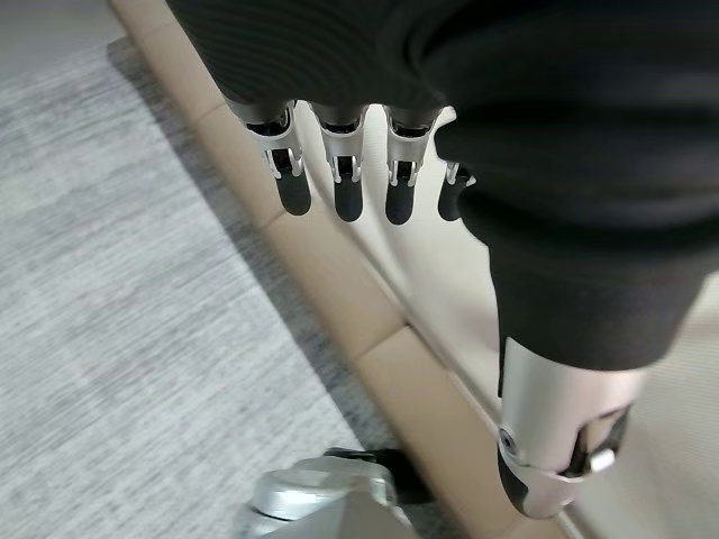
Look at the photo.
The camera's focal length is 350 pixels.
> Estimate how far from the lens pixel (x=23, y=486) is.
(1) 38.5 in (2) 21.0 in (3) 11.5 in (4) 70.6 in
(2)
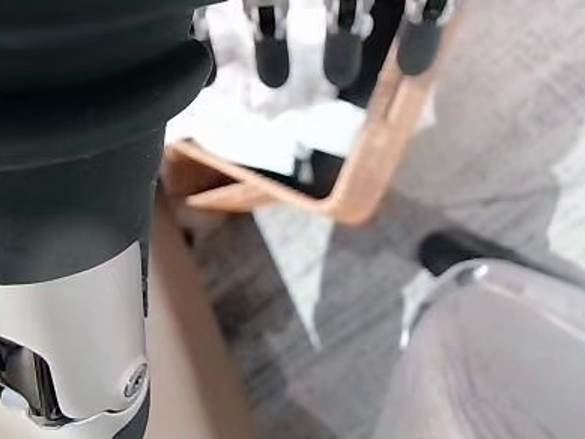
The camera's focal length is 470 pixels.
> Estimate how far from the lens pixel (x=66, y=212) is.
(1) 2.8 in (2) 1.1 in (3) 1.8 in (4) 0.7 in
(1)
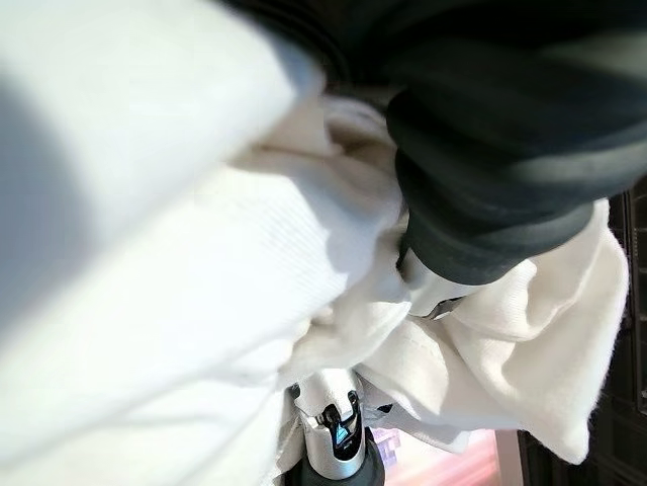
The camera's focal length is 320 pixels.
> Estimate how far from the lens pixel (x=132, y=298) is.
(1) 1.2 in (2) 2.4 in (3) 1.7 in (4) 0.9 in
(2)
